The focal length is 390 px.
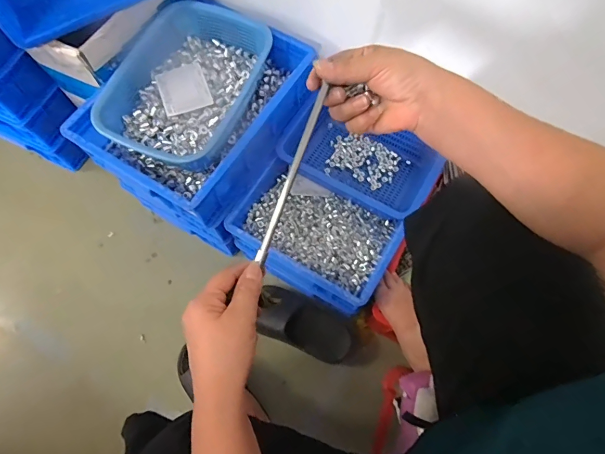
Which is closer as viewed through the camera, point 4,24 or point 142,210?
point 4,24

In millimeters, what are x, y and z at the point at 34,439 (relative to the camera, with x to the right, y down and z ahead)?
(-519, 412, 742)

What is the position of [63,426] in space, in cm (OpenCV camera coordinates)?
(-47.5, 39.5, 76.2)

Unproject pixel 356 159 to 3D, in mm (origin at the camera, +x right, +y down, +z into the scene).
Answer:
(120, -152, 869)

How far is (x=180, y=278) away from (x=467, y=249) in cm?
64.9

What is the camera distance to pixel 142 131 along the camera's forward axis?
73.5 centimetres

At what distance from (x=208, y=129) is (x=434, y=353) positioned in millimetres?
530

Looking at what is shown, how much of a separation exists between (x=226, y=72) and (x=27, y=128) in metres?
0.469

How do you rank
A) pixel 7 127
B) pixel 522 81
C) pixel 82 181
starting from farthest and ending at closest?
pixel 82 181 > pixel 7 127 > pixel 522 81

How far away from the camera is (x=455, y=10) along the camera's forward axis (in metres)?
0.614

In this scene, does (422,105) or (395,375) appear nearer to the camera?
(422,105)

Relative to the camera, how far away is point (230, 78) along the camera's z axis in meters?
0.760

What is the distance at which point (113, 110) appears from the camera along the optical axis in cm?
71.8

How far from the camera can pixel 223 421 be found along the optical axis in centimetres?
30.6

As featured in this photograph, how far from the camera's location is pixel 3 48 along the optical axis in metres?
0.742

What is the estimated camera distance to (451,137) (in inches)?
14.25

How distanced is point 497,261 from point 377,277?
0.270 m

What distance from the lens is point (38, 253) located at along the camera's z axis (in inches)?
36.92

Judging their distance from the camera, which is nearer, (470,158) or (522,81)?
(470,158)

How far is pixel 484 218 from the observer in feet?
1.508

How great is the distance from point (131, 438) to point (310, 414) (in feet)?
1.359

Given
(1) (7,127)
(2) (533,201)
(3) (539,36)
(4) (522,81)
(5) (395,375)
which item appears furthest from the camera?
(1) (7,127)

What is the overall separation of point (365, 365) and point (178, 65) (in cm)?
73.5
